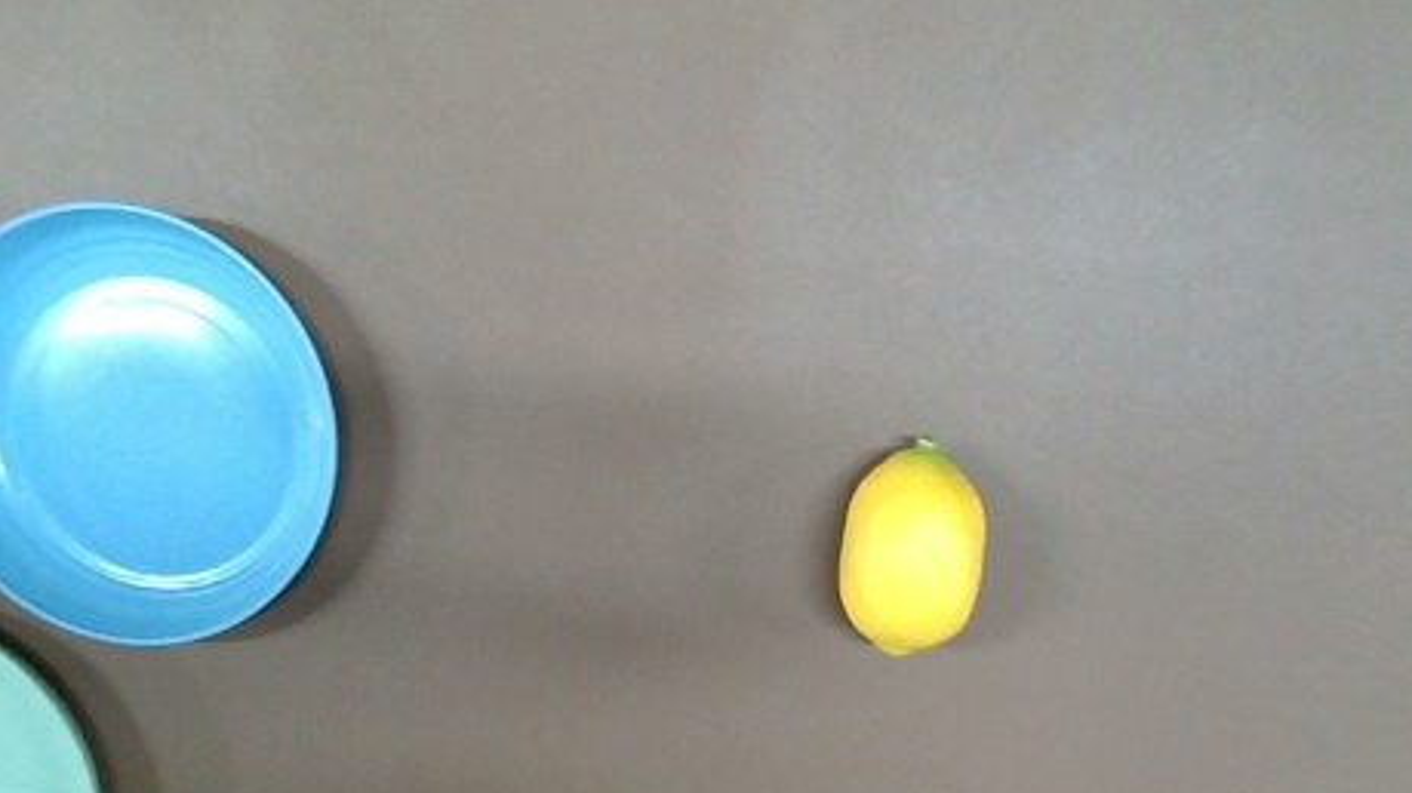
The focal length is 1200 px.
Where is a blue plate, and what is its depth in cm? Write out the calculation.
Position in the image: (124, 431)
Endpoints: (121, 207), (121, 640)
Size in pixels = 640 - 207 = 433 px
Real size ≈ 19.6 cm
Depth = focal length * real size / size in pixels = 1200 * 19.6 / 433 = 54.3 cm
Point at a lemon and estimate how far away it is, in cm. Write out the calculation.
Position in the image: (912, 548)
Endpoints: (913, 444), (913, 650)
Size in pixels = 650 - 444 = 206 px
Real size ≈ 8.6 cm
Depth = focal length * real size / size in pixels = 1200 * 8.6 / 206 = 50.1 cm
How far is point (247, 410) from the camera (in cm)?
54.2
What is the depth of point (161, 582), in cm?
55.8
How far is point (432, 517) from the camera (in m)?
0.557
